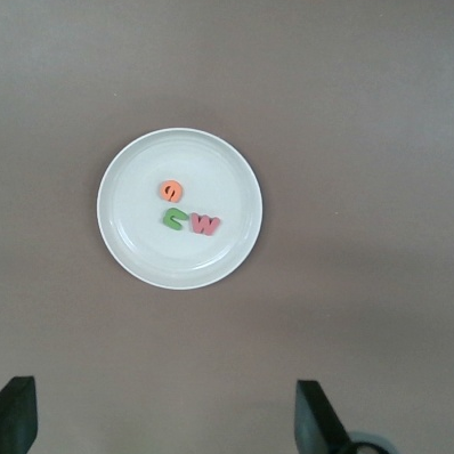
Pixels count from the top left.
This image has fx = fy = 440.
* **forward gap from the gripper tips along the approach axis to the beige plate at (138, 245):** 40.0 centimetres.
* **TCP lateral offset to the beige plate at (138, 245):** 6.2 centimetres to the left.
